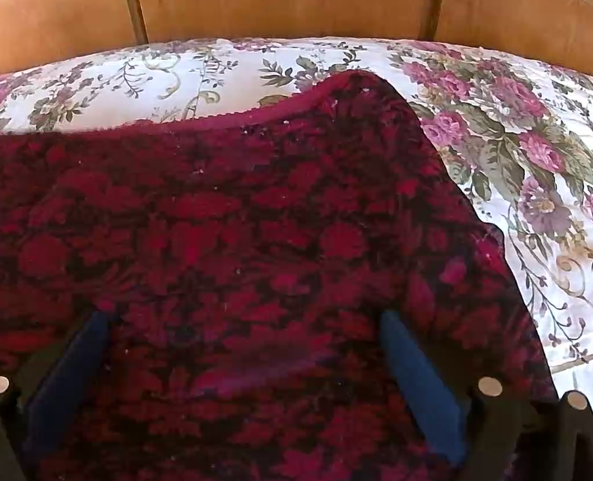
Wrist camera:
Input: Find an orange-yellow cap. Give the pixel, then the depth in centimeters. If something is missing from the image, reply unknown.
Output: unknown
Input: The point at [370, 42] nearer to the lens than the garment at [182, 247]? If something is missing from the image, reply unknown.
Output: No.
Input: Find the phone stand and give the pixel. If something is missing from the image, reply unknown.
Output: unknown
